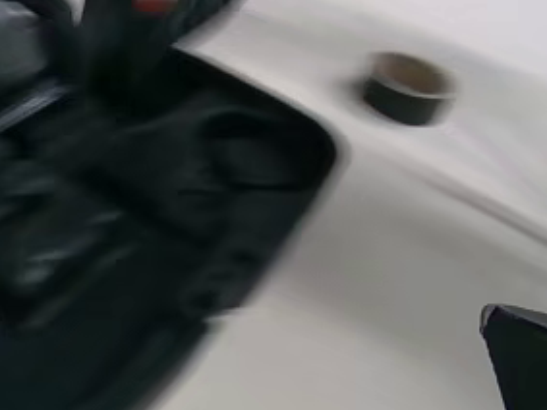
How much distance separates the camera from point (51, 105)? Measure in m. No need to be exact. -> 0.28 metres
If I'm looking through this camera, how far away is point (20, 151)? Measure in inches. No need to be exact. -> 10 inches
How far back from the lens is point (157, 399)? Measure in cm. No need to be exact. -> 21 centimetres
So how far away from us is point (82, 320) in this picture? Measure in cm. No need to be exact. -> 22 centimetres
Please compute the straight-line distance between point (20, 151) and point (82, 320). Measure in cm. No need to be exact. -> 7 centimetres
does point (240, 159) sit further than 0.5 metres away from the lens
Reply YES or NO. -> NO
